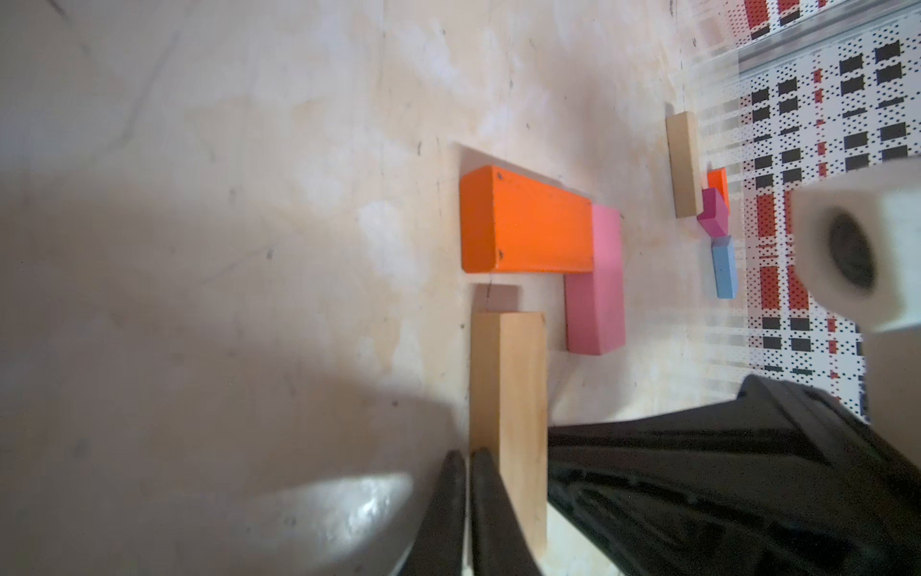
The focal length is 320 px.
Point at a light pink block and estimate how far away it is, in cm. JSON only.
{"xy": [596, 329], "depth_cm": 13.5}
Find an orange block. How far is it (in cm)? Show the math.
Pixel: (525, 222)
Edge pixels: (526, 177), (526, 271)
Apparent size = 271 − 177 = 94 px
Real size ≈ 2.8 cm
Depth = focal length × real size ÷ apparent size = 320 × 2.8 ÷ 94 = 9.5 cm
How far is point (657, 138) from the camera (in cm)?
23.9
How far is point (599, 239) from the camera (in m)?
0.138
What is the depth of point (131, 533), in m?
0.053
